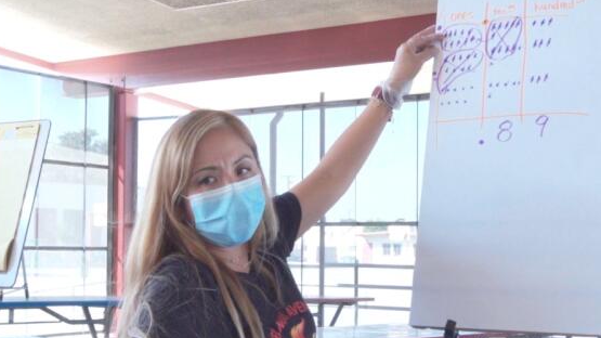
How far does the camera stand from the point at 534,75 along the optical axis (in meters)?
1.93

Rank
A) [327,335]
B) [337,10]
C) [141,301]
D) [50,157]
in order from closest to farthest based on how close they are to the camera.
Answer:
[141,301] → [327,335] → [337,10] → [50,157]

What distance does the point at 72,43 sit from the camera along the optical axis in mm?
8753

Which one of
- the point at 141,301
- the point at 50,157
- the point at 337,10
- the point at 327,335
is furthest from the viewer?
the point at 50,157

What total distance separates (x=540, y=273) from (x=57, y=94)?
8113 millimetres

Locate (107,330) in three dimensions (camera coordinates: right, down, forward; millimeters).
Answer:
(-1516, 1273, 7367)

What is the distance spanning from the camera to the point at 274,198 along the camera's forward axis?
212 cm

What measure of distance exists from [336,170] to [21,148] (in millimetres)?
2611

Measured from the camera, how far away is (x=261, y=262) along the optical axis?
192 cm

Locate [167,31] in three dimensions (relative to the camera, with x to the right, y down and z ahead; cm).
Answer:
(-116, -119, 829)

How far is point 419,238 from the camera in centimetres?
199

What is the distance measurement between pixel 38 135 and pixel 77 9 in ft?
11.3

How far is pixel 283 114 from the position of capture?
10.4m

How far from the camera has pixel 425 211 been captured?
202 cm

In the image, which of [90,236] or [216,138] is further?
[90,236]

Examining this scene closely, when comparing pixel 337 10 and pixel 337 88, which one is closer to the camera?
pixel 337 10

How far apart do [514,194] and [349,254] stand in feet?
26.3

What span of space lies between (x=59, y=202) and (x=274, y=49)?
281 cm

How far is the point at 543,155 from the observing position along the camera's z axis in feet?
6.22

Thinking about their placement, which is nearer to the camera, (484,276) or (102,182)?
(484,276)

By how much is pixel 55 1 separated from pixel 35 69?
199cm

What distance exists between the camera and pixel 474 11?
2041 mm

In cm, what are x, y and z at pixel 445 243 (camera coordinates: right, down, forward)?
(30, 16, 198)
